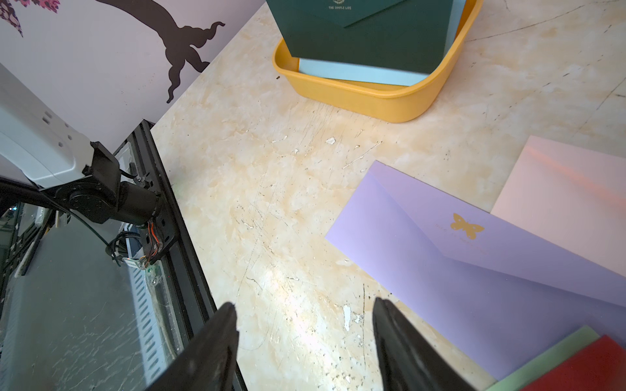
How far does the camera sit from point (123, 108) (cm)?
57.1 centimetres.
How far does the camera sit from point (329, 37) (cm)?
28.5 centimetres.
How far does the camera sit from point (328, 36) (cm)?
28.3 centimetres.
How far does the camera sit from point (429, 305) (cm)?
20.1 centimetres.
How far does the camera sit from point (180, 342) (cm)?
29.2 centimetres.
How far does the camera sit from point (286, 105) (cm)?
38.3 centimetres.
